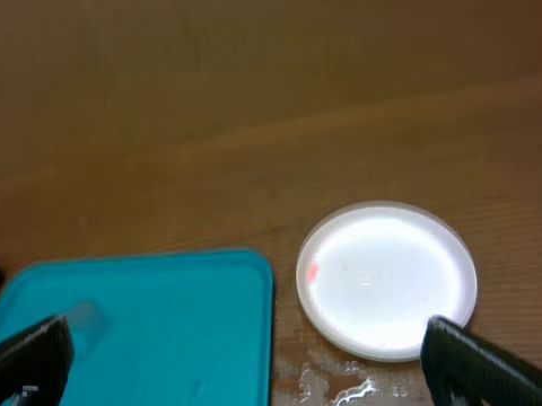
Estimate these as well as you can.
depth gap the spot at (86,46) vs the spot at (330,378): 8.1 inches
nearer the camera, the spot at (200,226) or the spot at (302,386): the spot at (302,386)
camera-to-spot at (234,268) distance: 19.0 inches
the spot at (330,378) / the spot at (86,46) distance: 23.8 inches
Euclidean the spot at (8,311)–the spot at (302,386): 17.2 inches
